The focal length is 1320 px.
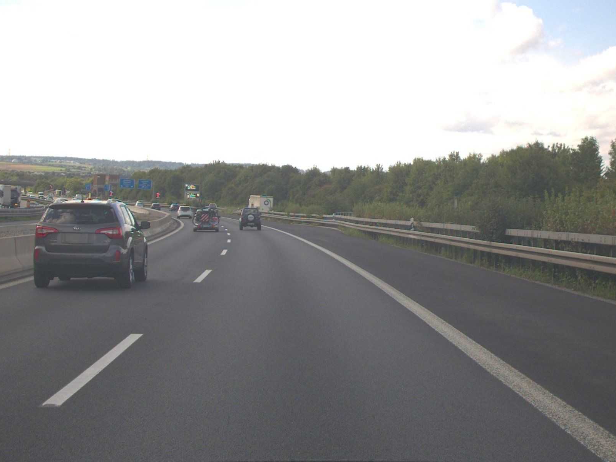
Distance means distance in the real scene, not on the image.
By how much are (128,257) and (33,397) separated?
1304 cm

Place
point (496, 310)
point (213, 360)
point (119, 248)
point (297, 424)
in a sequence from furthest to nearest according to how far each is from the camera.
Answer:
point (119, 248) → point (496, 310) → point (213, 360) → point (297, 424)

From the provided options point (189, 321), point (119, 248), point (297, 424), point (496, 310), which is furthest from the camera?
point (119, 248)

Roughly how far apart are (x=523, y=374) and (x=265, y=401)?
3188 millimetres

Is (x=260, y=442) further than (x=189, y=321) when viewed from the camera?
No

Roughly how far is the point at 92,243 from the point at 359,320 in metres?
6.64

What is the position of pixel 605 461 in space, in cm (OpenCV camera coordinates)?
(188, 144, 832)

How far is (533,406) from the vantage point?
10.4m

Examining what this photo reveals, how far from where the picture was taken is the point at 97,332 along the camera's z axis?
54.5 ft

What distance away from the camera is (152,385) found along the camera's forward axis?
1163cm

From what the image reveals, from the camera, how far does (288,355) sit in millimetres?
14089

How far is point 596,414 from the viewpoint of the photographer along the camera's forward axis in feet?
33.3

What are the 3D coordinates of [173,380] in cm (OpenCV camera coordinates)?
(-121, 134, 1187)

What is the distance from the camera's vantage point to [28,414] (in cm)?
992

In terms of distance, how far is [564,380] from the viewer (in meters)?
12.2

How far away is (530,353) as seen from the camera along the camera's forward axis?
14.5 m

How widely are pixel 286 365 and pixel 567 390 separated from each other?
9.64ft

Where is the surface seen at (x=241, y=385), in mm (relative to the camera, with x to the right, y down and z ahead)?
(-589, 1366, 11715)

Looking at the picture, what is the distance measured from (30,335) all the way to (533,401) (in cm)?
737

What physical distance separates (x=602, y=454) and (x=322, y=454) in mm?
1826

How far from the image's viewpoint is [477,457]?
8.33 metres

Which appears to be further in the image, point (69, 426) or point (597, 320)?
point (597, 320)
